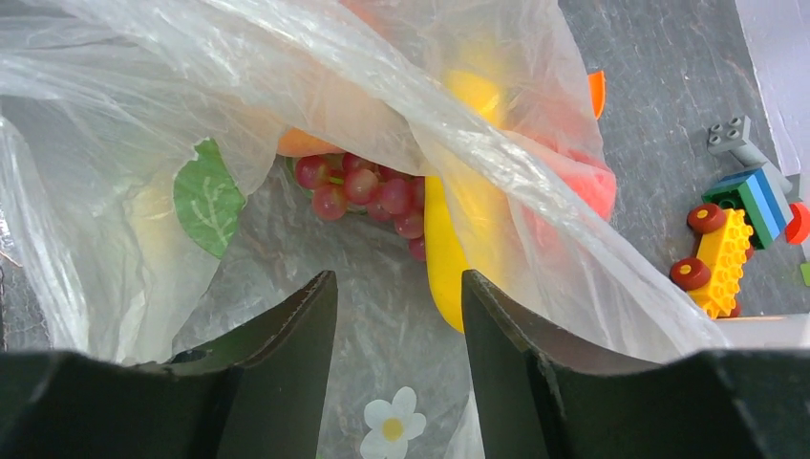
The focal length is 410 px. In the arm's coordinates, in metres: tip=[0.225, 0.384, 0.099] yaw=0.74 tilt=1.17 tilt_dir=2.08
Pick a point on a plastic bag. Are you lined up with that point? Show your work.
Plastic bag: at (150, 85)
Spot straight below the gripper: (328, 294)
Gap right in the image ≈ -0.093 m
Gap up in the image ≈ 0.095 m
Image right, in the arm's axes = (cos(yaw), sin(yaw)) = (cos(0.74), sin(0.74)) = (0.738, 0.674)
Image up, in the arm's axes = (-sin(yaw), cos(yaw)) = (-0.674, 0.738)
Move = gap right × image right + gap up × image up = -0.093 × (0.738, 0.674) + 0.095 × (-0.674, 0.738) = (-0.133, 0.007) m
Target = tip + move = (0.225, 0.384) + (-0.133, 0.007) = (0.092, 0.391) m
Length of the move = √((-0.133)² + 0.007²) = 0.133 m
Lined up (within 0.02 m)? 0.133 ≥ 0.02, so no
